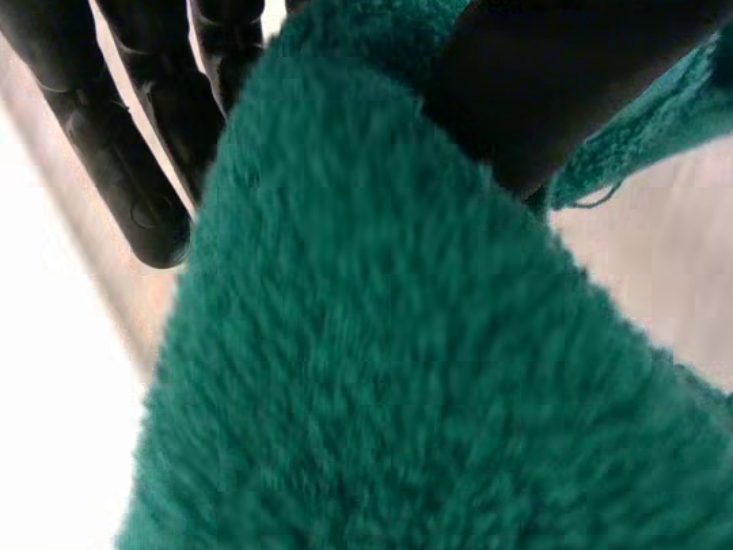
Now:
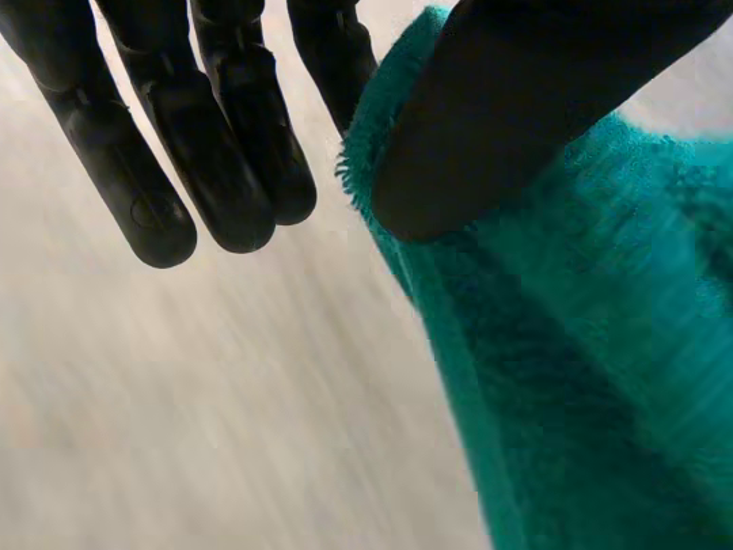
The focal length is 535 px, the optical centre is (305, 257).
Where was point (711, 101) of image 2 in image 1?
out of view
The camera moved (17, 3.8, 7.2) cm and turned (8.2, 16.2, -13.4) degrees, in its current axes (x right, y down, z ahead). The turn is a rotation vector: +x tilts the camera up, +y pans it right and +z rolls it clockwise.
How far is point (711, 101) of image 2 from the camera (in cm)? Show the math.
In image 1: out of view, so can't triangulate
Depth ≈ 74.3 cm
